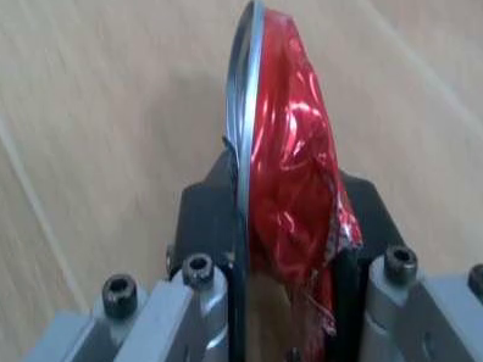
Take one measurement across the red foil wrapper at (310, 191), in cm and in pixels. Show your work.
True size ≈ 2.5 cm
Opposite edges: (250, 191), (345, 191)
Size in the image = 345 − 250 = 95 px
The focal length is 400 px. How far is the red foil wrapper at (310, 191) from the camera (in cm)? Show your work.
Depth = focal length × true size / size in the image = 400 × 2.5 / 95 = 10.5 cm
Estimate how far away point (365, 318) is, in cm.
9.1
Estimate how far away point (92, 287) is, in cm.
14.6
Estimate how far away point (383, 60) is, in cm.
17.9
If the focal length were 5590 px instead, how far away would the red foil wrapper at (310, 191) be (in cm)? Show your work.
Depth = focal length × true size / size in the image = 5590 × 2.5 / 95 = 147.1 cm
